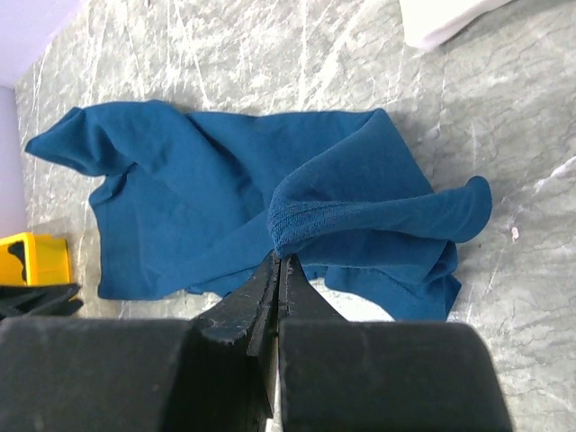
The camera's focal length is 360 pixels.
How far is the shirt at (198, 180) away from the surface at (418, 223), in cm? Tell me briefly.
It's about 24.0 centimetres.

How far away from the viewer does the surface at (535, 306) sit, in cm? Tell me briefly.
Close to 21.0 centimetres.

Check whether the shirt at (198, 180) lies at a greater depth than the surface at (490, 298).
Yes

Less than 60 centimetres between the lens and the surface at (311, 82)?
Yes

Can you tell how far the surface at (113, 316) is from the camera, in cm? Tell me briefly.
51.5 centimetres from the camera.

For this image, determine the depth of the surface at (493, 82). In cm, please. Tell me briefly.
The depth is 22.0 centimetres.

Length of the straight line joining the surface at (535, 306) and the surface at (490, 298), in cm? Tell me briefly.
Around 2.5 centimetres.

